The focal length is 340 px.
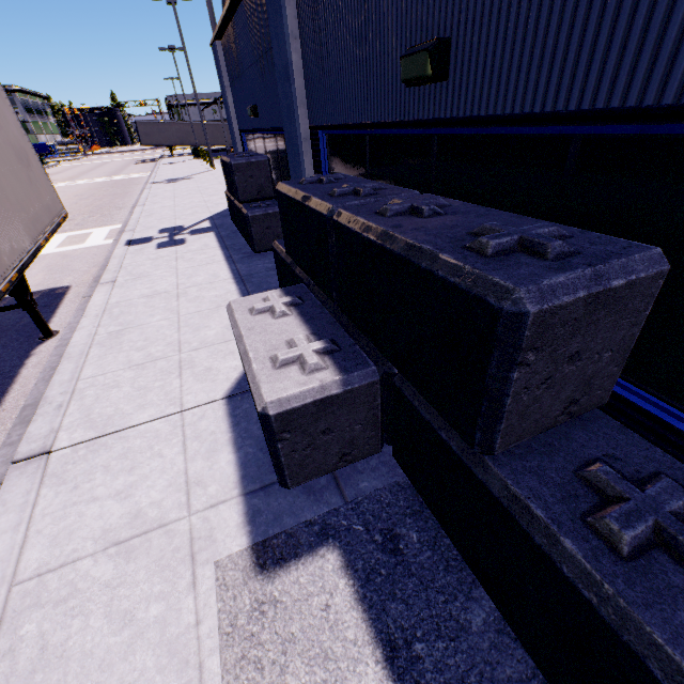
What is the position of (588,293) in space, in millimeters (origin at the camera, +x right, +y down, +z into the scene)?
(1032, -204, 1433)

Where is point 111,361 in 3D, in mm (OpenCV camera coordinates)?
(-3204, 275, 4758)

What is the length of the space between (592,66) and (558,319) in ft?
5.16

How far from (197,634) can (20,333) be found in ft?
21.9

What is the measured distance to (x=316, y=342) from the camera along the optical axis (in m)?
2.89

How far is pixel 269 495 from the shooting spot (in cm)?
299

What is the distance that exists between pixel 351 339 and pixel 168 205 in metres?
15.2

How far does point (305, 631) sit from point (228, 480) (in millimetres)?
1359

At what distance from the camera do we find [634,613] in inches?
50.1

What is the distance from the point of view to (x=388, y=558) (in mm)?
2523

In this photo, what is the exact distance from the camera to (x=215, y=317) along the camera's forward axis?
18.5 feet

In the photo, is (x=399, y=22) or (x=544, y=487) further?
(x=399, y=22)

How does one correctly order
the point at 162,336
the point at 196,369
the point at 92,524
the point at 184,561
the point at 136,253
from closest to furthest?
the point at 184,561
the point at 92,524
the point at 196,369
the point at 162,336
the point at 136,253

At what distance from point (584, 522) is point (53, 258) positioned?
13.5m

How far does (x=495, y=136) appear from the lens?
2.69 meters

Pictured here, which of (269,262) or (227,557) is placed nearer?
(227,557)

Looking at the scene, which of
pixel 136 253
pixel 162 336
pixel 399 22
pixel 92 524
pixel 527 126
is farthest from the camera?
pixel 136 253

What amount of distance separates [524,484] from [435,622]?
1209 millimetres

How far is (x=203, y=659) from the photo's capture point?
7.06 feet

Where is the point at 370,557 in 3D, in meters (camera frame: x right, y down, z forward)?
(0.21, 1.60, 2.54)

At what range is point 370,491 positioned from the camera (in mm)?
2986

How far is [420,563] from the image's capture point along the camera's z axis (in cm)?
248

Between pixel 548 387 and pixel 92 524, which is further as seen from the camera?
pixel 92 524
